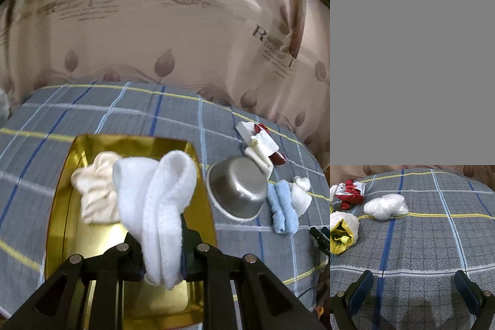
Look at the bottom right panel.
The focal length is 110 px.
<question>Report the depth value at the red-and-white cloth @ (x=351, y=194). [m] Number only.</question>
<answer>0.191</answer>
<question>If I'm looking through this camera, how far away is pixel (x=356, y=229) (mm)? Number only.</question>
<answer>139</answer>
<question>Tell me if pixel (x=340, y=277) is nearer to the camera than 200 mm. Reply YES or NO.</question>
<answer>YES</answer>
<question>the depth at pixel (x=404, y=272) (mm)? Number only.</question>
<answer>123</answer>
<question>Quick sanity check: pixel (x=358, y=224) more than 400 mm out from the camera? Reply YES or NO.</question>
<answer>NO</answer>
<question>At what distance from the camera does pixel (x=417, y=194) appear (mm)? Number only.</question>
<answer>236</answer>
